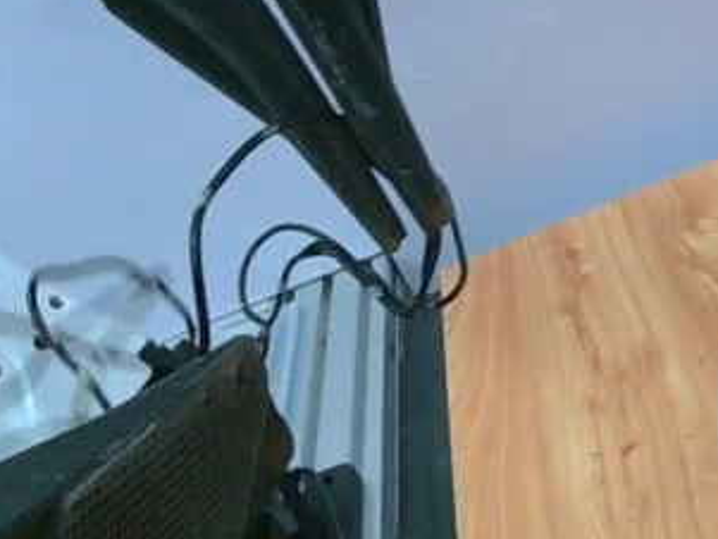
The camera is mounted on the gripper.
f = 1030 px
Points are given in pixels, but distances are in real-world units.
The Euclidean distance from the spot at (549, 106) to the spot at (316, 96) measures 53cm.
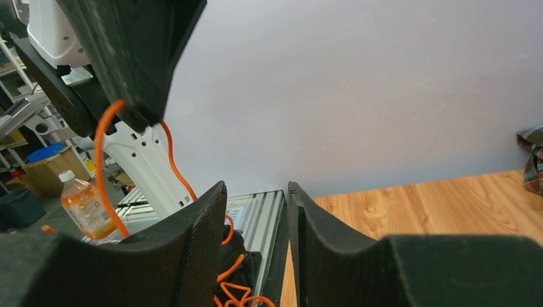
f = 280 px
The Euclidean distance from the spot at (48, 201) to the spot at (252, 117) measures 390cm.
